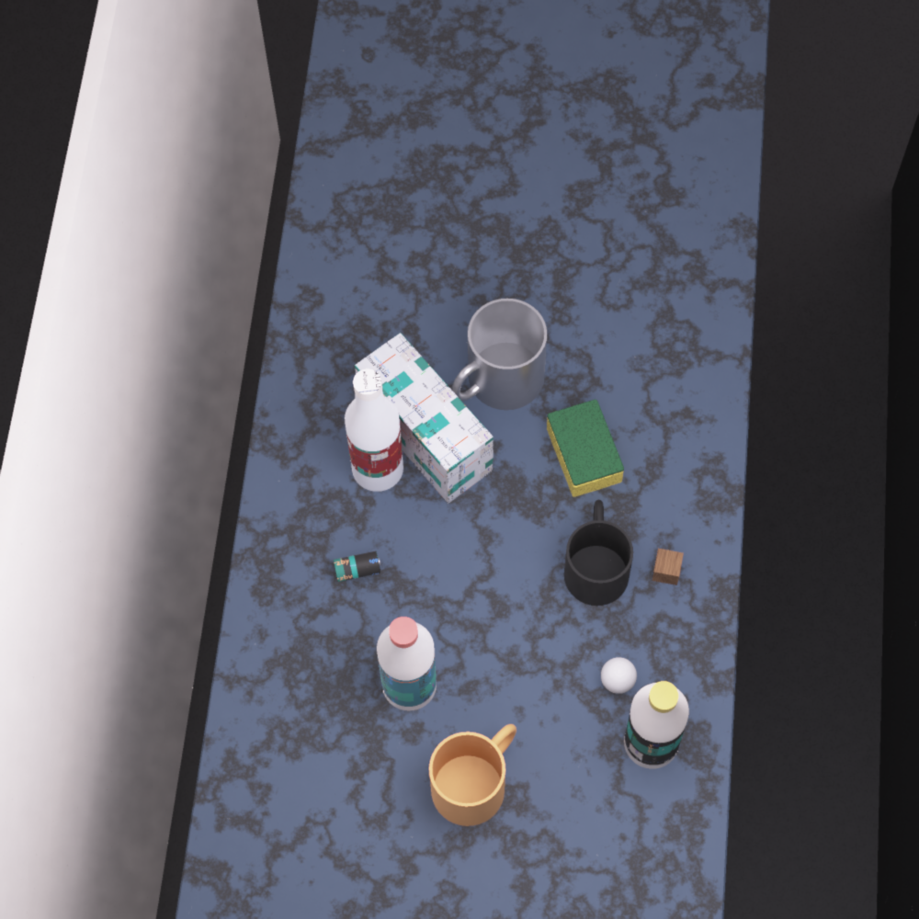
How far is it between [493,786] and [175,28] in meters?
1.005

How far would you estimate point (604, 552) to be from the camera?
237.1cm

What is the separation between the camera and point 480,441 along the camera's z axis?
2.326 meters

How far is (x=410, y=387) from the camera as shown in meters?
2.354

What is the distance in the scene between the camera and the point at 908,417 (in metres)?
3.049

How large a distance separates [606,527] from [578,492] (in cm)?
8.8

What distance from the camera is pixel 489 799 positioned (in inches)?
85.65

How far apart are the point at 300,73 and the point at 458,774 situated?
1629mm

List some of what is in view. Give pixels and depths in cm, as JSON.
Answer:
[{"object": "bottle", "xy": [407, 664], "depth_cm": 217.4}]

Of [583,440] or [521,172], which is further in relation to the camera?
[521,172]

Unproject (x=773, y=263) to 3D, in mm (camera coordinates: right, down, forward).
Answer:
(510, -319, 3366)

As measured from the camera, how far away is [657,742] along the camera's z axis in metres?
2.176

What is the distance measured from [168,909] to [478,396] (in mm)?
982

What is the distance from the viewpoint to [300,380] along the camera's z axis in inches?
97.13

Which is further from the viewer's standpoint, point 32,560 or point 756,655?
point 756,655

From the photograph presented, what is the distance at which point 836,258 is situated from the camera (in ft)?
11.052

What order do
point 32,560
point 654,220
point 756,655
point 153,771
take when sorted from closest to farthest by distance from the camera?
1. point 32,560
2. point 654,220
3. point 153,771
4. point 756,655

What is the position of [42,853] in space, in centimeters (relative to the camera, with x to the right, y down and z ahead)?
(-44.9, 42.4, 223.2)
